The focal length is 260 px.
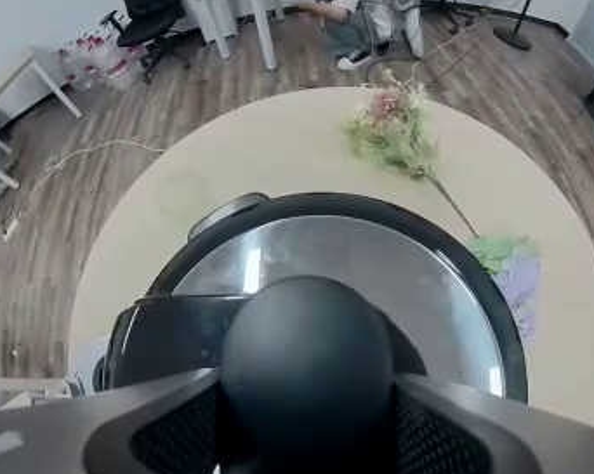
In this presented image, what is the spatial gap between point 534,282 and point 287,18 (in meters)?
3.031

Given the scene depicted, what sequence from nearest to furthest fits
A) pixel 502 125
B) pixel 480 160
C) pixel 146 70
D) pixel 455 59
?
pixel 480 160, pixel 502 125, pixel 455 59, pixel 146 70

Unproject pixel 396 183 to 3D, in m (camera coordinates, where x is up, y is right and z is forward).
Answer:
(0.094, 0.171, 0.430)

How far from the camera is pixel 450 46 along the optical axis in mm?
1759

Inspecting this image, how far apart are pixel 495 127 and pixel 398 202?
1583mm

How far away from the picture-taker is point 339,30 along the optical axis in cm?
143.4

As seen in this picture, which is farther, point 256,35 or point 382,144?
point 256,35

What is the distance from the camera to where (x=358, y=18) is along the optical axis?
1356 millimetres

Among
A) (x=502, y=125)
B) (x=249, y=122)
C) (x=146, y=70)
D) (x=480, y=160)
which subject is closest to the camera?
(x=480, y=160)

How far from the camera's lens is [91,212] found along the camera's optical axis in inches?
60.93

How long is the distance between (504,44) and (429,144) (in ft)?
9.065

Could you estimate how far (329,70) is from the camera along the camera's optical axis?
1.747 metres

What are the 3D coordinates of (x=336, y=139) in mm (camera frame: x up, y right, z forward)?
(189, 74, 489)

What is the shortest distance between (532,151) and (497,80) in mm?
732

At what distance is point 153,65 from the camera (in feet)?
6.861

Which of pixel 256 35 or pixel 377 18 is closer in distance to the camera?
pixel 377 18

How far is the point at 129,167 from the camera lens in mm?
1650

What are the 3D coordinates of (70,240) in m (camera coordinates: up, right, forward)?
(-0.007, -1.546, 1.486)

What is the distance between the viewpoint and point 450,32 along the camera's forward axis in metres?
1.859

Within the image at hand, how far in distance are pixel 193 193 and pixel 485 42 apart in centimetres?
288.4

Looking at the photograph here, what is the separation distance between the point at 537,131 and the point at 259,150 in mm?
1965

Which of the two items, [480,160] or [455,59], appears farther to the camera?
[455,59]

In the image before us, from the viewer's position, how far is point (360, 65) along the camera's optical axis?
1.683 m
